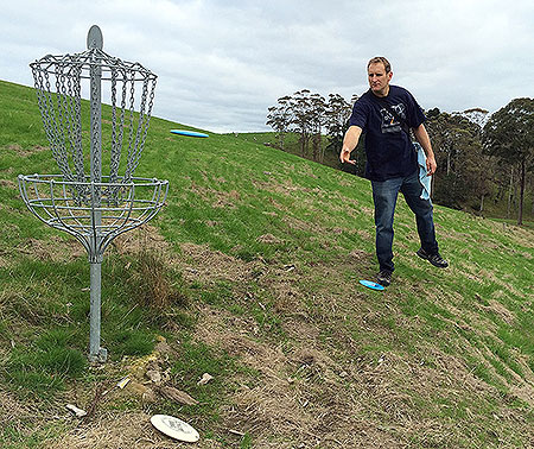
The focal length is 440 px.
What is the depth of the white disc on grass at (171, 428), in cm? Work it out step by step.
Edges: (151, 417), (198, 440)
Physical size ≈ 33.5 cm
Apparent size = √((198 − 151)² + (440 − 417)²) = 52 px
Depth = focal length × physical size / apparent size = 440 × 33.5 / 52 = 283.5 cm
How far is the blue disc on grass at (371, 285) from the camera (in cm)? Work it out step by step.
Edges: (358, 281), (384, 288)
Physical size ≈ 35.7 cm
Apparent size = √((384 − 358)² + (288 − 281)²) = 27 px
Depth = focal length × physical size / apparent size = 440 × 35.7 / 27 = 581.8 cm
